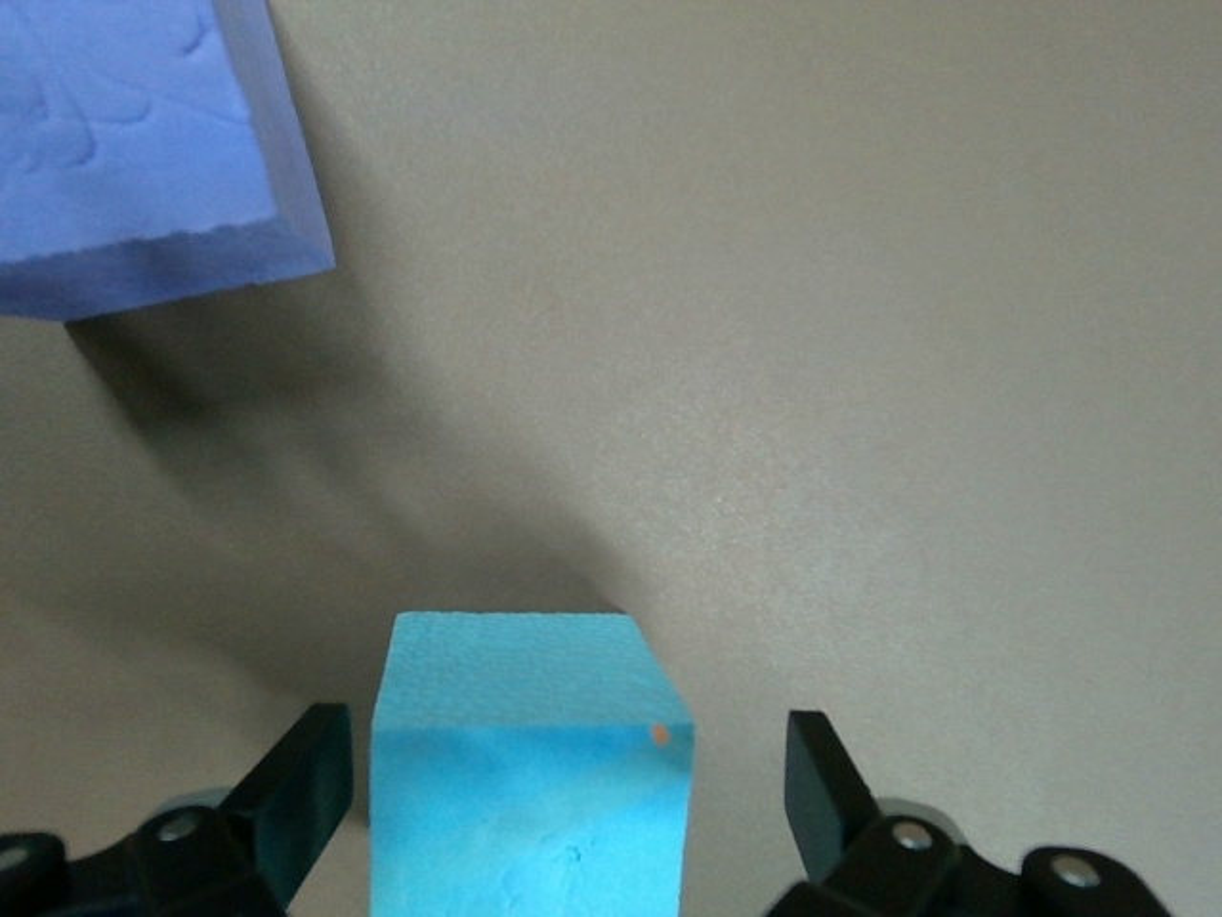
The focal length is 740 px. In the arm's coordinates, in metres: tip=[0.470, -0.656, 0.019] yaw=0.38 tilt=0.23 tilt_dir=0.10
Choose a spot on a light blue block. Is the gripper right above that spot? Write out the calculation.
Light blue block: pixel (526, 763)
Spot straight below the gripper: (570, 746)
Error right in the image ≈ -0.013 m
Error up in the image ≈ 0.017 m, ignoring height (the point only appears below the landing spot because of the viewpoint)
Image right, in the arm's axes = (cos(yaw), sin(yaw)) = (cos(0.38), sin(0.38)) = (0.929, 0.371)
Image up, in the arm's axes = (-sin(yaw), cos(yaw)) = (-0.371, 0.929)
Move = error right · image right + error up · image up = -0.013 · (0.929, 0.371) + 0.017 · (-0.371, 0.929) = (-0.018, 0.011) m
Goal = tip + move = (0.470, -0.656) + (-0.018, 0.011) = (0.452, -0.645) m
Distance to move = √((-0.018)² + 0.011²) = 0.021 m
Lined up (within 0.02 m)? 0.021 ≥ 0.02, so no
